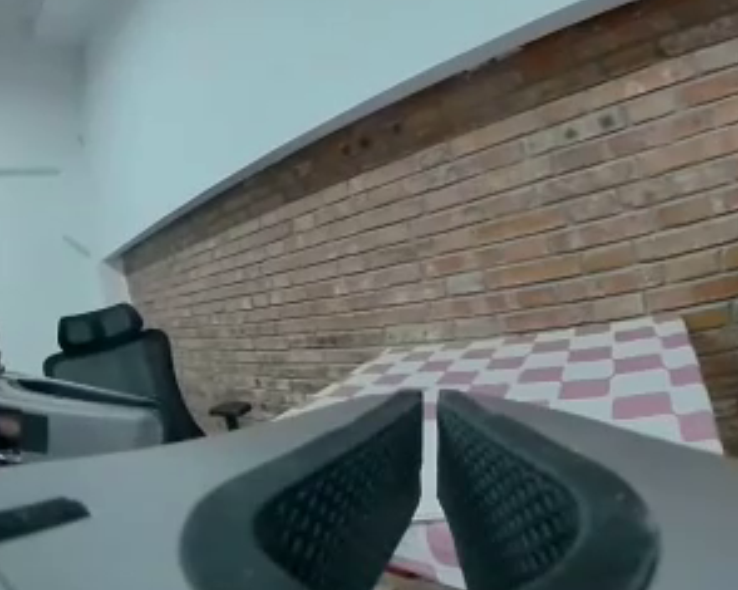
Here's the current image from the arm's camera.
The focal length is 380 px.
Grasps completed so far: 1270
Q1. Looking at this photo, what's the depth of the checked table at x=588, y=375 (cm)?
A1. Approximately 60.0 cm.

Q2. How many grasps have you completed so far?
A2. 1270 grasps

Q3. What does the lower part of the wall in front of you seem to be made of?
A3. Bricks and mortar

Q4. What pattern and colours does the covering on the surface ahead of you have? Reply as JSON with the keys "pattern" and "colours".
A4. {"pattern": "checked", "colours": ["pink", "white"]}

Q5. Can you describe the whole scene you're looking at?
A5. My two dark gripper fingers with textured pads point towards a surface with a pink and white checked covering. Behind it is a brick wall with a plain pale section above. On the left there's a black office chair with a headrest, partly behind a grey object.

